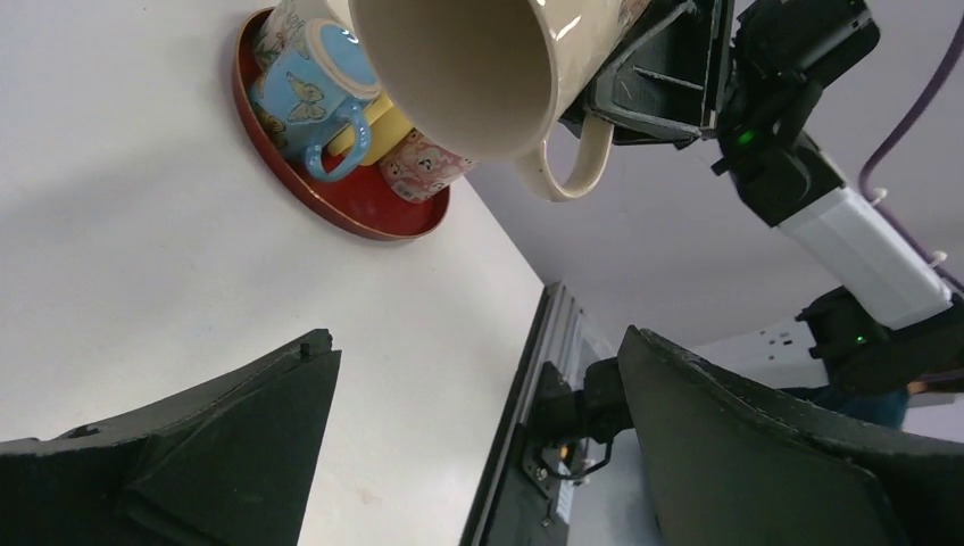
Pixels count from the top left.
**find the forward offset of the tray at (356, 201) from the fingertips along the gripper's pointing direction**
The tray at (356, 201) is 33.7 centimetres ahead.

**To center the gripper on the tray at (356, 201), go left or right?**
I'm going with left.

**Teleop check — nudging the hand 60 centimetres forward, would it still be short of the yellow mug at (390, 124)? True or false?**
False

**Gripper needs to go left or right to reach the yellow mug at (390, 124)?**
From what I can see, left.

